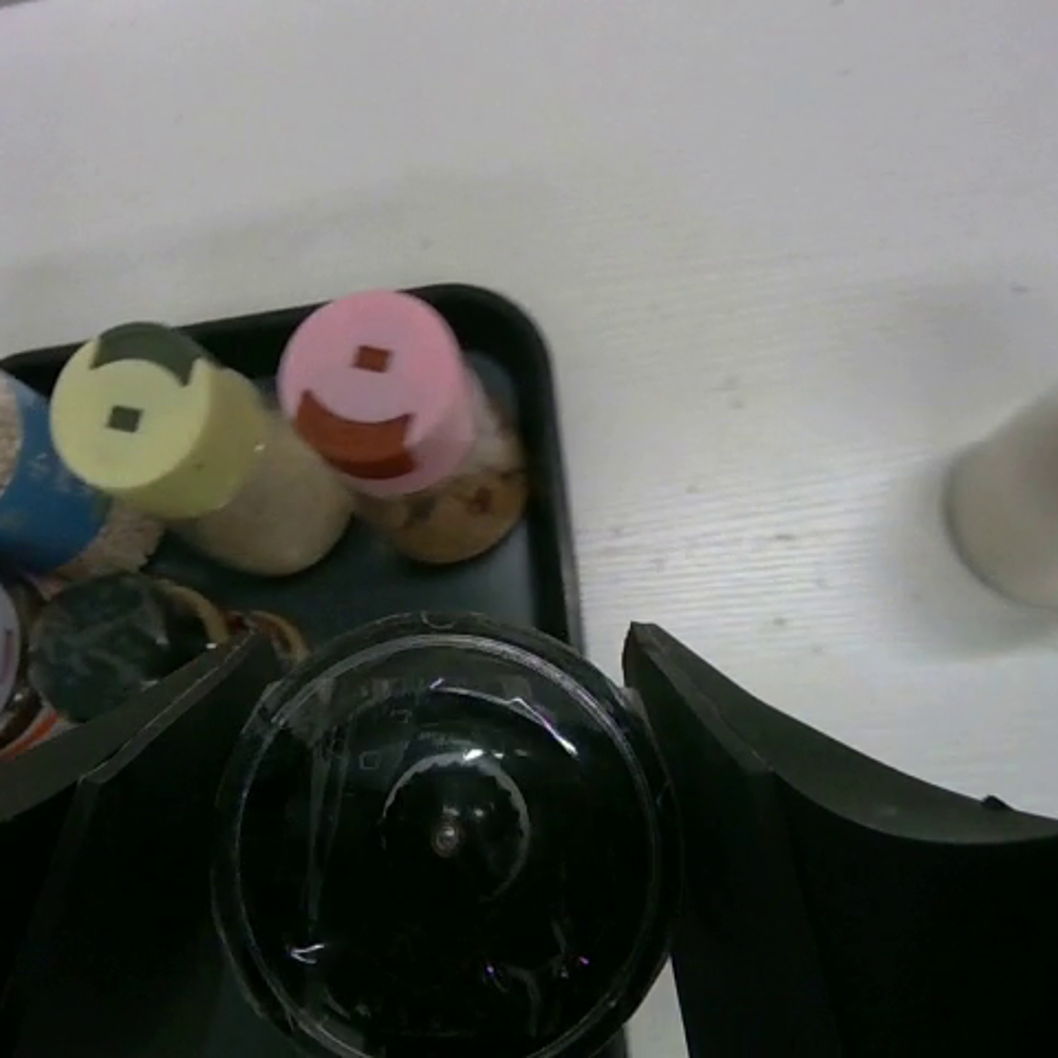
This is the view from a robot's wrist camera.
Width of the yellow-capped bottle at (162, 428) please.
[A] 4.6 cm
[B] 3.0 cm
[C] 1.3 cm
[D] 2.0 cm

A

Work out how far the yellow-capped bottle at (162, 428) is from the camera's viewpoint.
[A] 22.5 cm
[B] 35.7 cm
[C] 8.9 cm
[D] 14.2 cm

A

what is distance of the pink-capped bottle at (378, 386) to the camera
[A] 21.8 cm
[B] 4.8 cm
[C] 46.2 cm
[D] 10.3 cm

A

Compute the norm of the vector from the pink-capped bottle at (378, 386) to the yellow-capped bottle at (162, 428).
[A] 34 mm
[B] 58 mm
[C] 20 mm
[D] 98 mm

B

